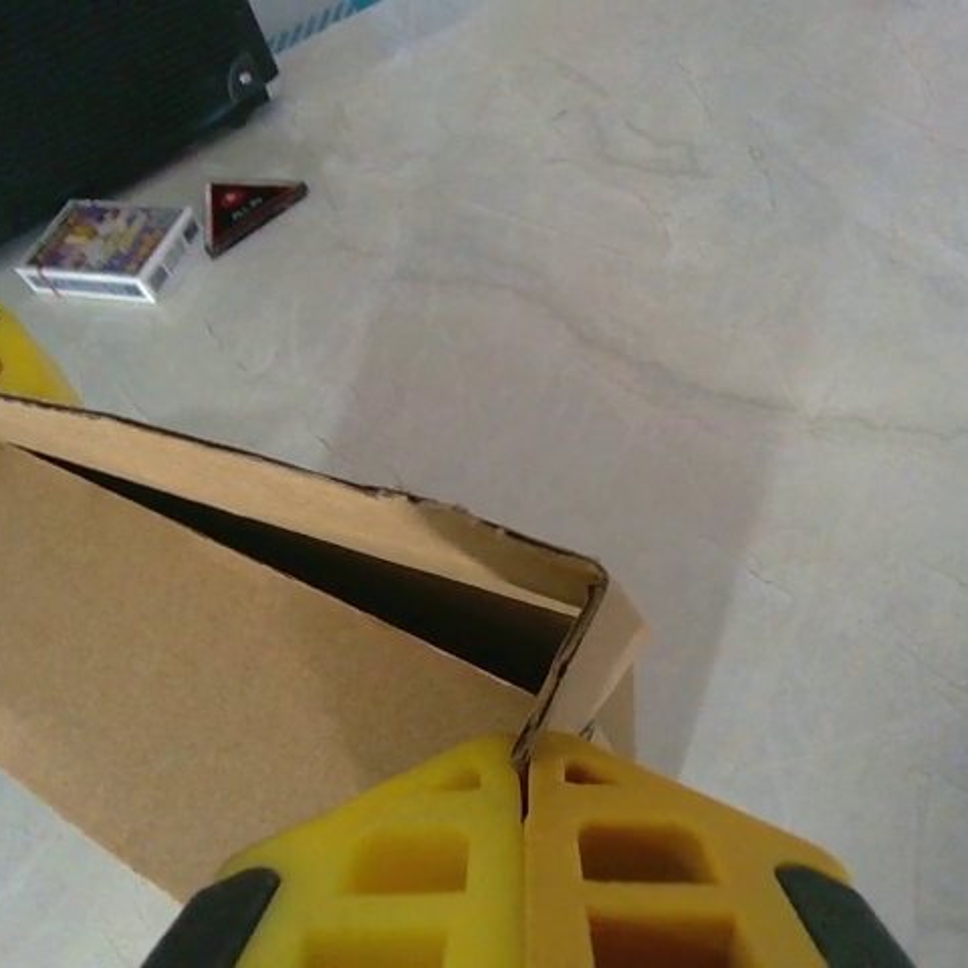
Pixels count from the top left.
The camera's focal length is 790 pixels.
Tell me the along-axis distance from the gripper's tips to the box located at (105, 251). [centimetres] Number only. 38
Relative to my fingertips, how far to the side is the cardboard located at (194, 636)? [centimetres] Number only. Count right as positive. -5
How far in the gripper's pointing direction does the cardboard located at (194, 636) lie beyond the fingertips? [centimetres] Number only. 3
Should the end effector go left or right so it's aligned with the box located at (105, 251)? left
